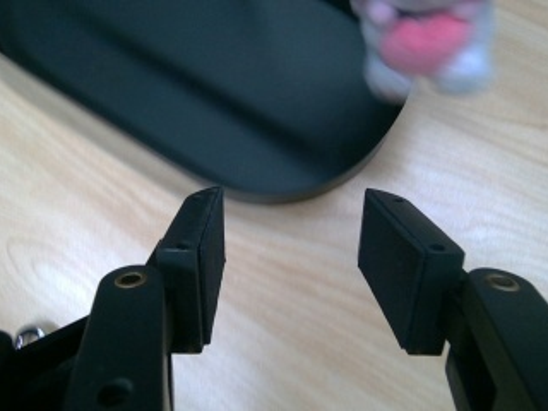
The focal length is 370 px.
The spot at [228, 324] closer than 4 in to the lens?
No

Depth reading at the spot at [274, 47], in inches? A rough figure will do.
9

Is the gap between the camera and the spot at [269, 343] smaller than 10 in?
Yes

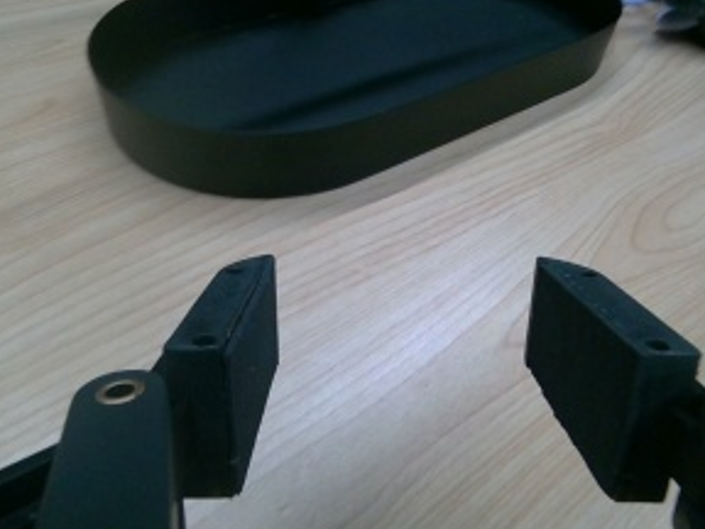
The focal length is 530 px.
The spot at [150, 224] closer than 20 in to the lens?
Yes

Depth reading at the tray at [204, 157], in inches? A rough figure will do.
8

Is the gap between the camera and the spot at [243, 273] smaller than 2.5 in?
No

